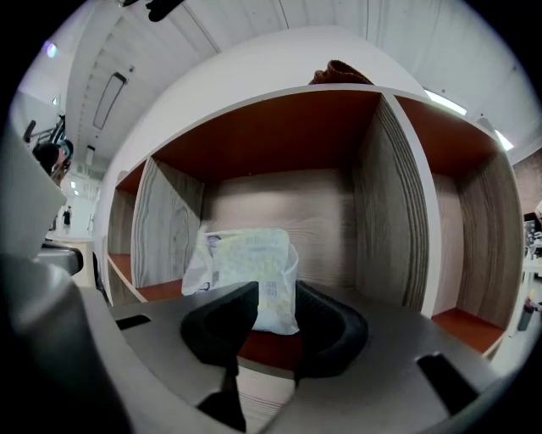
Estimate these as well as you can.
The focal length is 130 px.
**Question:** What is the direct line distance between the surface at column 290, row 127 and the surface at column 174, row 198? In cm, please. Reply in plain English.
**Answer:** The 3D distance between the surface at column 290, row 127 and the surface at column 174, row 198 comes to 21.9 cm.

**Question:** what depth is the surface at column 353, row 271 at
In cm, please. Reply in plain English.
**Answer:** The surface at column 353, row 271 lies at roughly 16.3 cm from the camera.

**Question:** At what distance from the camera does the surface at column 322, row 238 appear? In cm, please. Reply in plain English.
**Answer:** Relative to the camera, the surface at column 322, row 238 sits at a depth of 18.4 cm.

